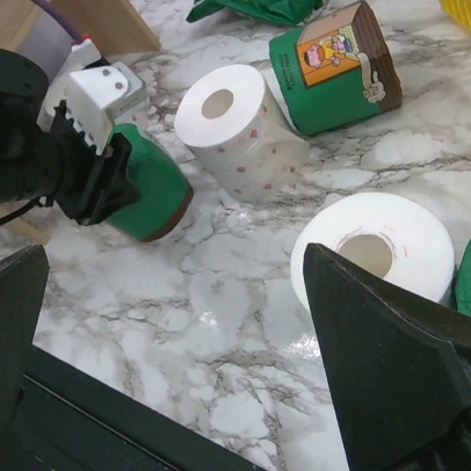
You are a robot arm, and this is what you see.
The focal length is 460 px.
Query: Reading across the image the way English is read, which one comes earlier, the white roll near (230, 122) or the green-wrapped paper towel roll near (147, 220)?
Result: the green-wrapped paper towel roll
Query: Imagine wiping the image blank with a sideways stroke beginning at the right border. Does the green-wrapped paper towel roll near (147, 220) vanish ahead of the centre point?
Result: no
